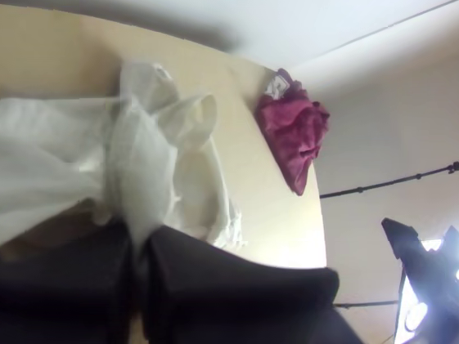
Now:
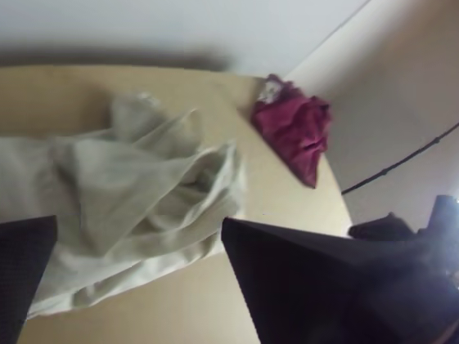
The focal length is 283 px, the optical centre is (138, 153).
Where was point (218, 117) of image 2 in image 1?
[224, 103]
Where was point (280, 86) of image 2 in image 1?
[288, 83]
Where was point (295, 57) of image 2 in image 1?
[301, 55]
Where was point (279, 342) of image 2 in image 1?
on the gripper
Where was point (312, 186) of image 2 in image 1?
[299, 193]
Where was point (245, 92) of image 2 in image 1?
[253, 82]
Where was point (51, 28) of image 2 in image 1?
out of view
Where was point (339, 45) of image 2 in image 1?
[349, 56]
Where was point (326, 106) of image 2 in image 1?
[327, 115]
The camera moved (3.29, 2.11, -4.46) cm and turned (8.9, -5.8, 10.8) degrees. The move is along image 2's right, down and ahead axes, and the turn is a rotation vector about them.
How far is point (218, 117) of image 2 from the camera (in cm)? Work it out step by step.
Same point in image 1: (224, 103)
Lens distortion: too large to triangulate
Estimated depth ≈ 48.3 cm
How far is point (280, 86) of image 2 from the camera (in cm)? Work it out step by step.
Same point in image 1: (288, 83)
Lens distortion: too large to triangulate
Estimated depth ≈ 60.0 cm
